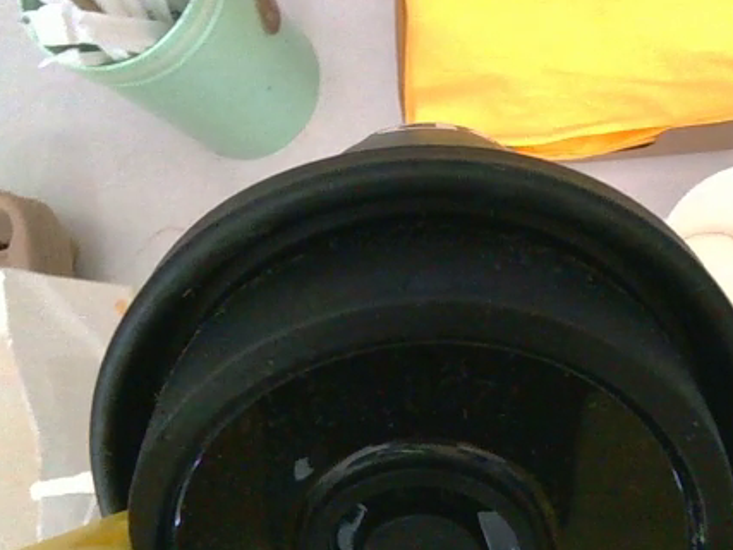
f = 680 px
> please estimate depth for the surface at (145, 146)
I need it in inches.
Approximately 20 inches.
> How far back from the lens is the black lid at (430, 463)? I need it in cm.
7 centimeters or so.
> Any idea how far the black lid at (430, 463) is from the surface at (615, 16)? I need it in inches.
It comes to 15 inches.
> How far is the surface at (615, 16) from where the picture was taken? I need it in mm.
Somewhere near 391 millimeters.
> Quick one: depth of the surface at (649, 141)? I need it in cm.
The depth is 38 centimeters.
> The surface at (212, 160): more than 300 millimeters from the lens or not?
Yes.
